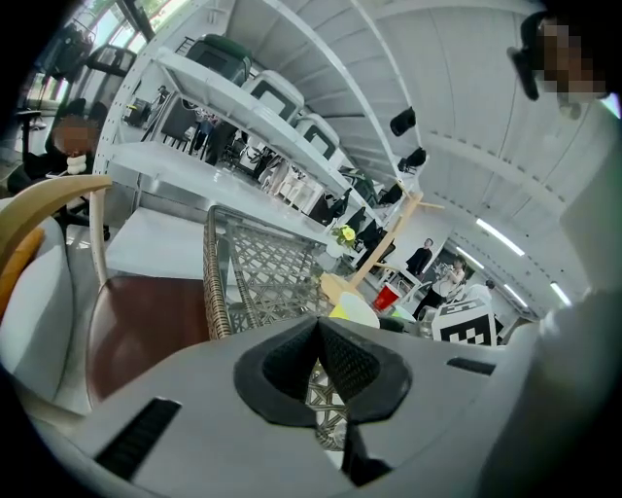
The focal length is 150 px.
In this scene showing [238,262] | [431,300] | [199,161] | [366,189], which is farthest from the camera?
[431,300]

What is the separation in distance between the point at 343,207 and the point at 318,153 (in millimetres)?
359

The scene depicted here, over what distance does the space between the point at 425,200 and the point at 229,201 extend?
5.017 metres

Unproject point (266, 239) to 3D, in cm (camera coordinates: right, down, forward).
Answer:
(-14.8, -2.1, 44.4)

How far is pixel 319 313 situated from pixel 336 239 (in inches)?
16.16

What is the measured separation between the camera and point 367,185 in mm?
1190

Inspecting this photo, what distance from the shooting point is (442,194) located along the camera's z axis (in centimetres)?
284.6

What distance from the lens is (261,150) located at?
418.5 centimetres

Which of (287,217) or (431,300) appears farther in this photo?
(431,300)

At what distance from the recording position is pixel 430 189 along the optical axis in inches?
121.90

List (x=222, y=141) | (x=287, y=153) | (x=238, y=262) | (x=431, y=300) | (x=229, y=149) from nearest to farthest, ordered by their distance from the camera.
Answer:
1. (x=238, y=262)
2. (x=287, y=153)
3. (x=222, y=141)
4. (x=431, y=300)
5. (x=229, y=149)

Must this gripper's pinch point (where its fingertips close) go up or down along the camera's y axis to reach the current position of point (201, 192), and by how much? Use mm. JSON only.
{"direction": "up", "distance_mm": 270}

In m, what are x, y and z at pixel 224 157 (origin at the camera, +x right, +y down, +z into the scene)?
(-3.003, -2.973, 3.980)

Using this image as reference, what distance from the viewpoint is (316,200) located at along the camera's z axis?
12.495ft

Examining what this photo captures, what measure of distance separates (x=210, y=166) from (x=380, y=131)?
115.0 cm

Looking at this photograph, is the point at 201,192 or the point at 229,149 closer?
the point at 201,192

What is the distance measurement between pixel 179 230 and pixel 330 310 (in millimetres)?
1204

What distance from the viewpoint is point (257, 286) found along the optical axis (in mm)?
248

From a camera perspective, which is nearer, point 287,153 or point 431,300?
point 287,153

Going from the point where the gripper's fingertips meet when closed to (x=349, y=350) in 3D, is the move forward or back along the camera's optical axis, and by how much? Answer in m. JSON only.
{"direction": "back", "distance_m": 0.039}

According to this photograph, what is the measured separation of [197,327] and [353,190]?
3.339ft

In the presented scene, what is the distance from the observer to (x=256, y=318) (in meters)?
0.188

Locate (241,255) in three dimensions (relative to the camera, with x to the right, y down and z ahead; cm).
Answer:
(-15.5, 1.9, 29.4)

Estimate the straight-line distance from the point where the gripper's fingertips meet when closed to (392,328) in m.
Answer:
0.160

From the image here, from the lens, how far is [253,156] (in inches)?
172.17

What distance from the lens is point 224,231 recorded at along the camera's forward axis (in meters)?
0.321

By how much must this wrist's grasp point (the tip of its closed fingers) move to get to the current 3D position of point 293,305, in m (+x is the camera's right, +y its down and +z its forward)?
(-0.046, 0.057, 0.151)
